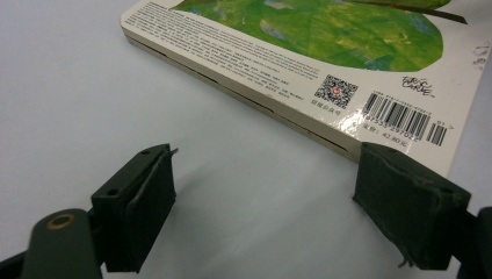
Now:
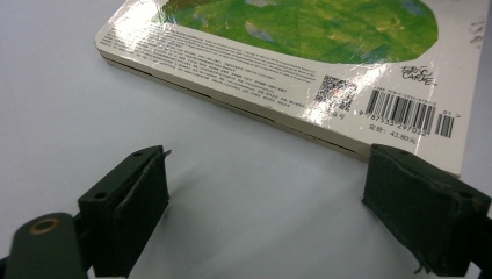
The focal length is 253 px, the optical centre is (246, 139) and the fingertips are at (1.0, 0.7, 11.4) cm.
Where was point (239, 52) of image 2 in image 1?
[250, 45]
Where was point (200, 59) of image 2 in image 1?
[212, 47]
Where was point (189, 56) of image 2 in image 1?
[204, 43]
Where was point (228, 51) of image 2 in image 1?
[240, 43]
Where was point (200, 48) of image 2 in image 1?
[214, 37]
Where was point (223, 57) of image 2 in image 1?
[234, 47]
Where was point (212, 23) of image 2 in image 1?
[230, 18]
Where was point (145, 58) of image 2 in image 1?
[163, 40]
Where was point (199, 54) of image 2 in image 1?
[212, 42]
